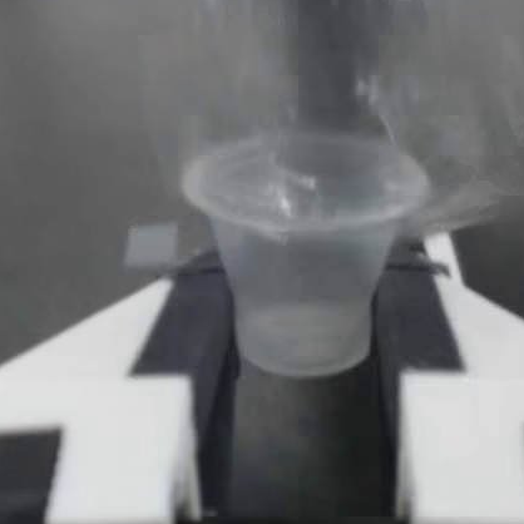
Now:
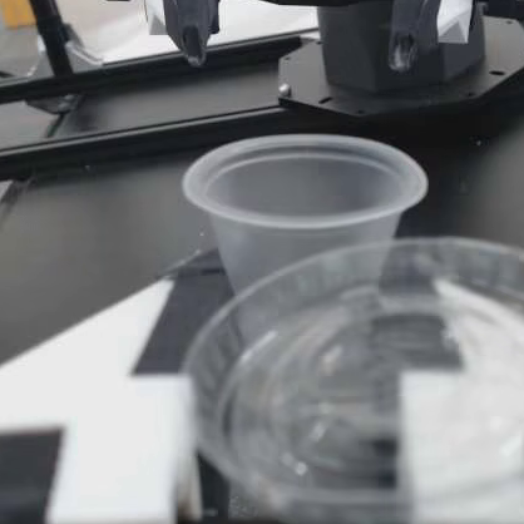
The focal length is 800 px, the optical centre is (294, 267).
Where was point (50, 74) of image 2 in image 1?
out of view
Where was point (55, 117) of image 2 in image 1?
out of view
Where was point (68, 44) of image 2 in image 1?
out of view
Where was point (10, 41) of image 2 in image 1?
out of view
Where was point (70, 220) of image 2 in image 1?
out of view
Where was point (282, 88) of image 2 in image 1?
out of view
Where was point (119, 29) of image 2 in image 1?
out of view
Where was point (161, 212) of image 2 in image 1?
out of view
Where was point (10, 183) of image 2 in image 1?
out of view
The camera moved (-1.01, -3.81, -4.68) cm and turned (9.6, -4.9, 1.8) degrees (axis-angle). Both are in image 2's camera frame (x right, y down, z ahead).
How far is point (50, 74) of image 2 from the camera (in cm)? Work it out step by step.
In image 1: out of view, so can't triangulate
Depth ≈ 82.4 cm
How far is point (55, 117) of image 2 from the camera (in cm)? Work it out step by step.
In image 1: out of view, so can't triangulate
Depth ≈ 78.4 cm
